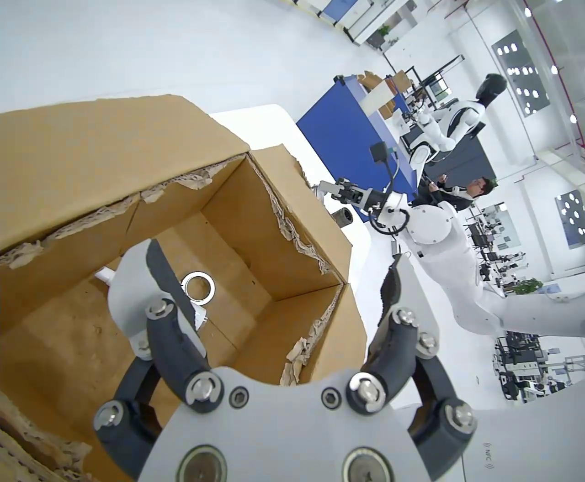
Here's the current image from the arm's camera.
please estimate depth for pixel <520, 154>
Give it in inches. Close to 184.7 in.
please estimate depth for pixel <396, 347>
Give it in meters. Estimated at 0.074 m.
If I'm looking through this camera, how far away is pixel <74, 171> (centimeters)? It's about 14.7 cm away.
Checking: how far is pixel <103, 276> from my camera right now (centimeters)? Its depth is about 24.2 cm.
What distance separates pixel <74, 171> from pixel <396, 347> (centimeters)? Roughly 22.1 cm.
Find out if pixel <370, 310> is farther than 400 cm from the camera nope
